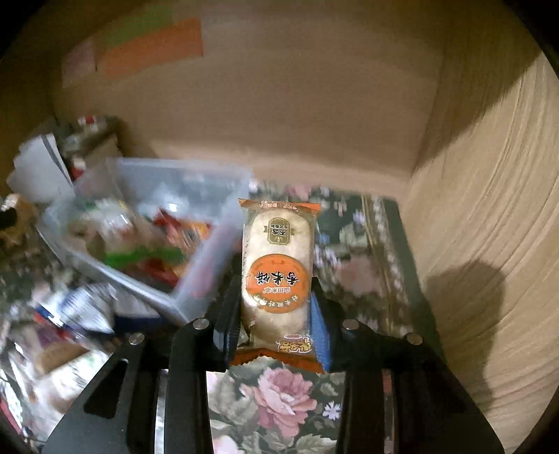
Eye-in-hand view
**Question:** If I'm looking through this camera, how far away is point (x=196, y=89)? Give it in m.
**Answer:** 0.248 m.

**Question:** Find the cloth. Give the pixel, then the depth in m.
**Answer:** (x=280, y=395), 0.136 m

